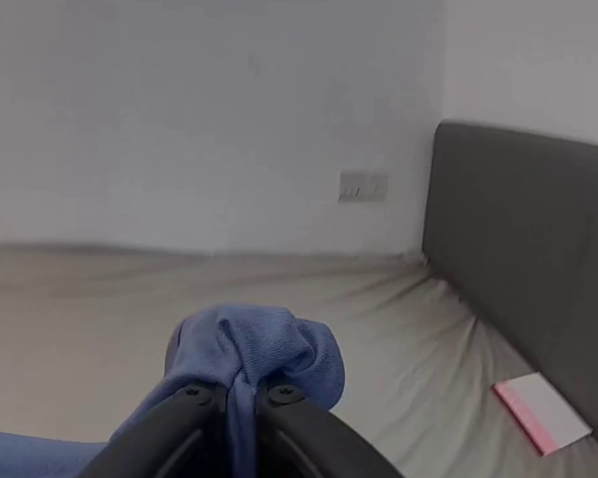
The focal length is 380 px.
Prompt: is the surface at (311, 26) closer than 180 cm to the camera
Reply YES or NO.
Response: YES

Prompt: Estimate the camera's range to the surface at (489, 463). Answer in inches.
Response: Somewhere near 21.0 in.

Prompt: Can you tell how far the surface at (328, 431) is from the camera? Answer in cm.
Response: Looks like 7.9 cm.

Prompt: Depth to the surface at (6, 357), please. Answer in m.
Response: The depth is 0.651 m.

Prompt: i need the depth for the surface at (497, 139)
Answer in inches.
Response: Depth: 35.8 in.

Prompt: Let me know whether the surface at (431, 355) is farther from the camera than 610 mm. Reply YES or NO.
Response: YES

